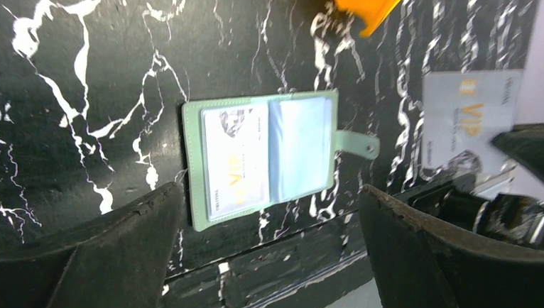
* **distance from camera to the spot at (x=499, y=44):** 493 millimetres.
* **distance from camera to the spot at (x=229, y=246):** 282 millimetres.
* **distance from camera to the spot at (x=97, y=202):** 209 millimetres.
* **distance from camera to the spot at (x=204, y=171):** 240 millimetres.
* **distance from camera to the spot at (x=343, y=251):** 384 millimetres.
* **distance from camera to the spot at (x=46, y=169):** 188 millimetres.
